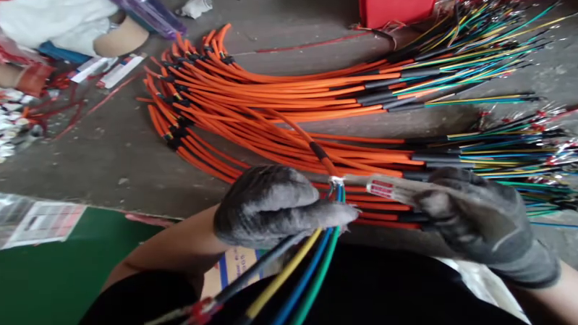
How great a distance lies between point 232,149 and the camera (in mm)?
517

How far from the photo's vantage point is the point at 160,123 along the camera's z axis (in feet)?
1.91

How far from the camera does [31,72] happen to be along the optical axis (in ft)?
2.89

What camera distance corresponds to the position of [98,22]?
663 millimetres

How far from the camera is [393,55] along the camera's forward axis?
430 millimetres

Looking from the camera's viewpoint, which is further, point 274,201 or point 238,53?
point 238,53

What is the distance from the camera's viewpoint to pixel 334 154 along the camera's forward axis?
1.258ft

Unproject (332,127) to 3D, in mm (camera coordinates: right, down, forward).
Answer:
(90, -98, 452)

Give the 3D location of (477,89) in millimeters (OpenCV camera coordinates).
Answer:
(350, -178, 378)

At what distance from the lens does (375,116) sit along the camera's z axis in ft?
1.41

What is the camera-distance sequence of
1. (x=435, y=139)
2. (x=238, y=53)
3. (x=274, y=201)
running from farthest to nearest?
(x=238, y=53) → (x=435, y=139) → (x=274, y=201)

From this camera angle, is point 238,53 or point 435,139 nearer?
point 435,139

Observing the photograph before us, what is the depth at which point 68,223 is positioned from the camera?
1687 mm

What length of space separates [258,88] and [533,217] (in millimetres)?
544

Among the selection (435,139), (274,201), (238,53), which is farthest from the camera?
(238,53)

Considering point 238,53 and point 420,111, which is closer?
point 420,111

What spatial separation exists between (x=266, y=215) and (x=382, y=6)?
1.924ft

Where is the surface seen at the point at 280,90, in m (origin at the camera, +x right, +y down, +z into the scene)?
(-0.018, -0.205, 0.461)

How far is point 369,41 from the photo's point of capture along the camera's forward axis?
0.48 meters

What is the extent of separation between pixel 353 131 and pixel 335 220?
1.086 feet

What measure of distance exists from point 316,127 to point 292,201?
0.34 meters

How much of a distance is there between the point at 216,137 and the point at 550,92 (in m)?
0.65

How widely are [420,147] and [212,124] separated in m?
0.42
